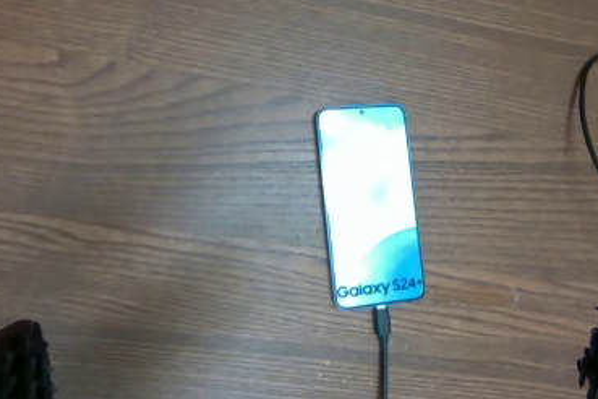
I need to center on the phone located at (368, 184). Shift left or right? Pretty sure it's right.
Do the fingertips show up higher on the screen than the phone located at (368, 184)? No.
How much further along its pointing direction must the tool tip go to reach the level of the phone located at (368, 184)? Still 29.8 centimeters.
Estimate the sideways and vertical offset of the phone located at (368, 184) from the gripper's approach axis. Go 5.2 centimeters right and 12.6 centimeters down.
